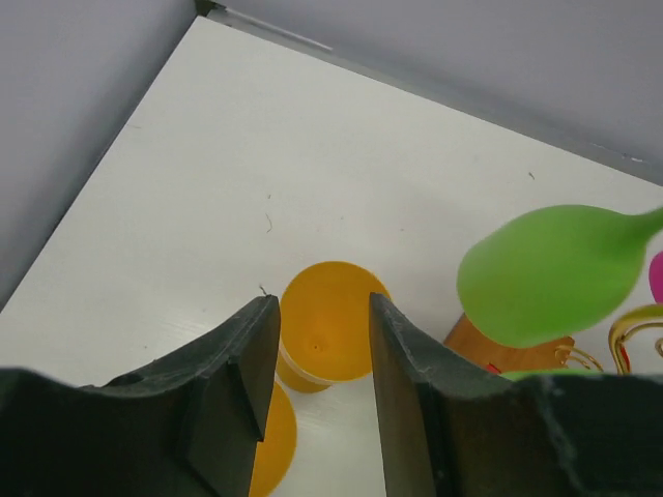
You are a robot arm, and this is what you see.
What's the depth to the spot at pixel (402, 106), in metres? approx. 0.584 m
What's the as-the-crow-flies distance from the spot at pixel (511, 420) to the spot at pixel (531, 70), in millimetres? approx. 640 mm
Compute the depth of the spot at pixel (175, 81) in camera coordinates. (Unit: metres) approx. 0.529 m
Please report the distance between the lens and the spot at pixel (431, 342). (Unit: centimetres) approx. 9.5 cm
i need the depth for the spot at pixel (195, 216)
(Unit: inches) approx. 18.2 in
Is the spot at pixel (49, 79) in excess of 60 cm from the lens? no
